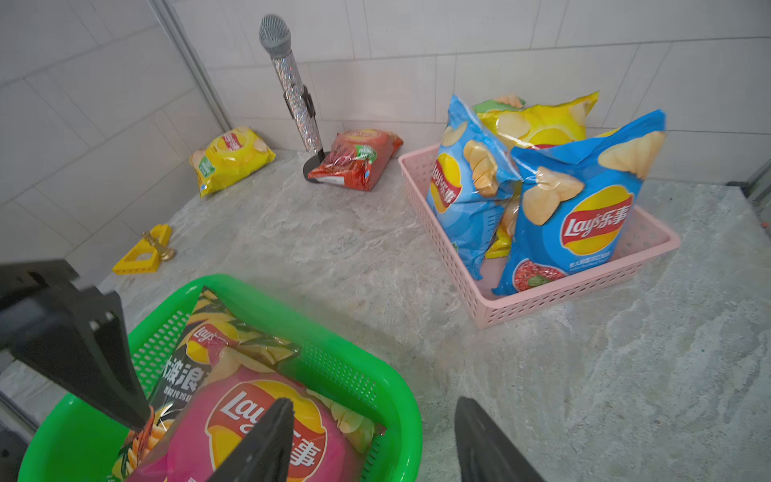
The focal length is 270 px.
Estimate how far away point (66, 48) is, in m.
0.521
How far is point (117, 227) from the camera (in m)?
0.646
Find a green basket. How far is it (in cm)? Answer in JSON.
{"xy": [78, 439], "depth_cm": 30.3}
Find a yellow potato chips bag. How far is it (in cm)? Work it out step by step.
Location: (237, 153)
Edges: (197, 177), (261, 139)
Apparent size = √((261 - 197)² + (177 - 139)²) = 74 px
Physical size ≈ 18.5 cm
Distance = focal length × physical size / apparent size = 270 × 18.5 / 74 = 67.5 cm
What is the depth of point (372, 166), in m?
0.561
